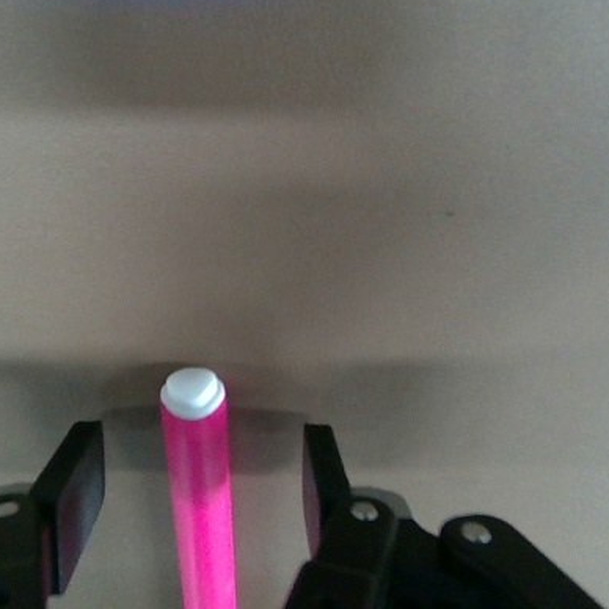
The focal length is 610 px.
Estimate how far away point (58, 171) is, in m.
0.13
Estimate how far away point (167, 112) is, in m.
0.12
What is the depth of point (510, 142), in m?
0.13
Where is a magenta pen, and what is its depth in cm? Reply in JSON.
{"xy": [198, 485], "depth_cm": 14.9}
